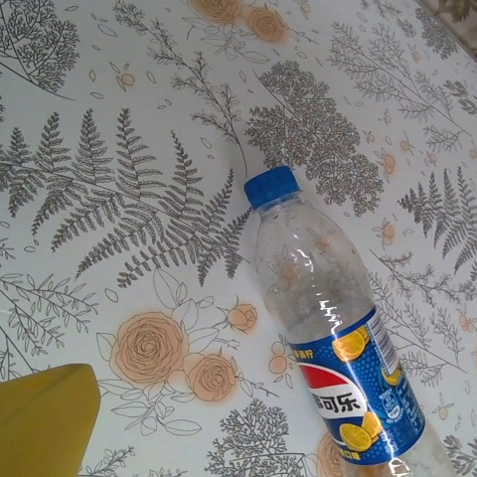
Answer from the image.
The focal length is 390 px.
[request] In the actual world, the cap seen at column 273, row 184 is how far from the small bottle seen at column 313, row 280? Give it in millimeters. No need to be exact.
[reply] 58 mm
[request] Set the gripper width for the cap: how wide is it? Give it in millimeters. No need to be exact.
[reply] 17 mm
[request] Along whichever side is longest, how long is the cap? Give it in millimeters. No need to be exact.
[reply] 28 mm
